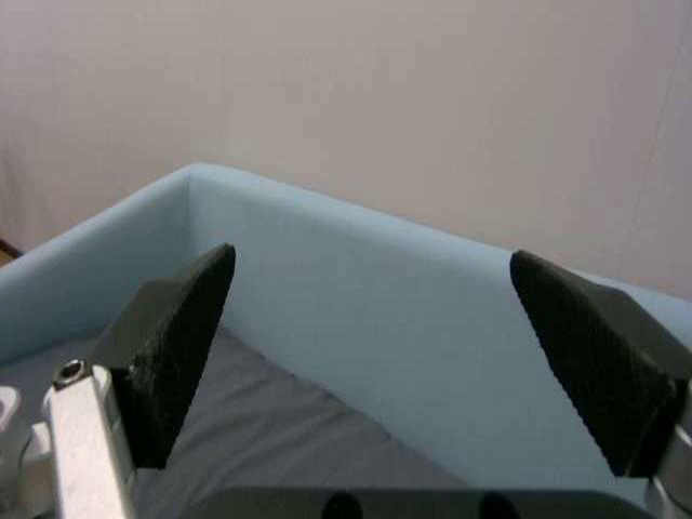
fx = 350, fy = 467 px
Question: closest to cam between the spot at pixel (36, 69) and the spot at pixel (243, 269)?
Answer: The spot at pixel (243, 269)

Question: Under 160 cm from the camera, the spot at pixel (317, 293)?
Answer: Yes

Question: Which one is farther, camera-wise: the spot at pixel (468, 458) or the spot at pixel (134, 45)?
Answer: The spot at pixel (134, 45)

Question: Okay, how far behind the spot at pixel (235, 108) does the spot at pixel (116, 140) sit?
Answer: 32.5 cm

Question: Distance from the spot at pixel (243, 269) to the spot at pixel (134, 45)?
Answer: 86.1 cm

